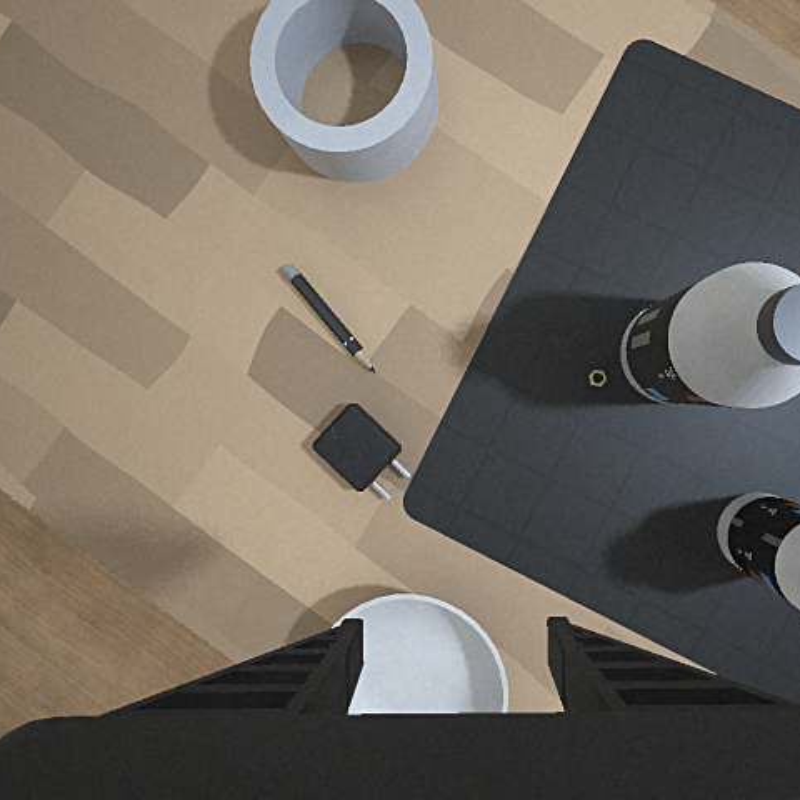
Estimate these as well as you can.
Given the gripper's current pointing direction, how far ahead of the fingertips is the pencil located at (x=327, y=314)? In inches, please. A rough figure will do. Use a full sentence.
Counting only the direction the gripper points, the pencil located at (x=327, y=314) is ahead of the jaw tips by 8 in.
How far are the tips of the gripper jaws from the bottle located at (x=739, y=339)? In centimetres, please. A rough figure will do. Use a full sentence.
Measured at the fingertips, my distance to the bottle located at (x=739, y=339) is 16 cm.
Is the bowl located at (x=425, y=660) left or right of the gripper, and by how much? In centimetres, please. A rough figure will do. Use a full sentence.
To line the gripper up with the bowl located at (x=425, y=660), it needs to move 2 cm to the left.
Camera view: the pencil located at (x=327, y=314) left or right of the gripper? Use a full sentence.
The lateral correction needed for the pencil located at (x=327, y=314) is to the left.
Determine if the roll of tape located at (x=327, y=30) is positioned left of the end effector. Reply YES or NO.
YES
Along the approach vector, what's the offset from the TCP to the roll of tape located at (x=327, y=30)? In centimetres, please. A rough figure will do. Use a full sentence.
Counting only the direction the gripper points, the roll of tape located at (x=327, y=30) is ahead of the jaw tips by 19 cm.
